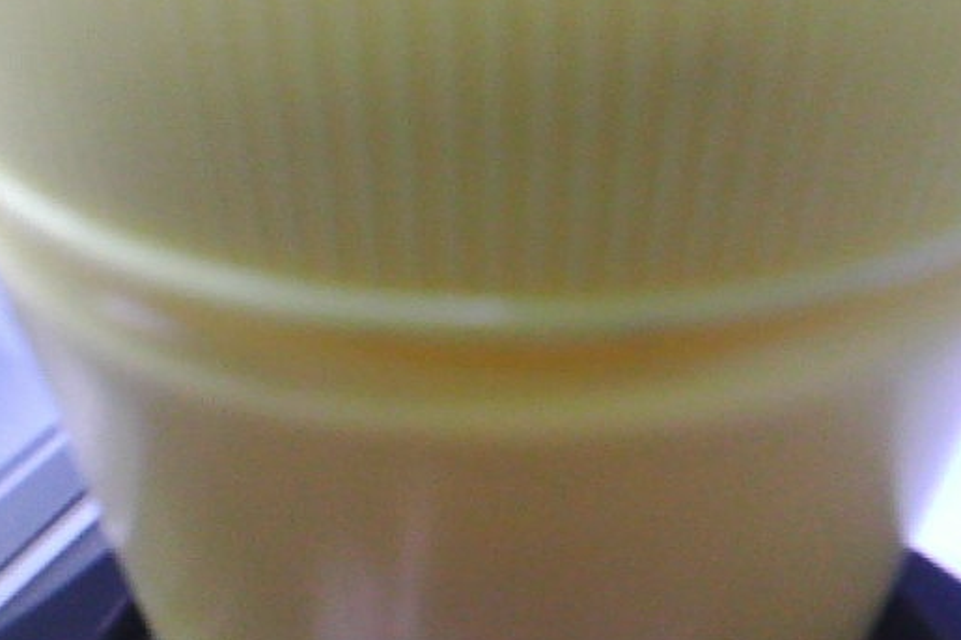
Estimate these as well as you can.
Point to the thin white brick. Thin white brick not found.
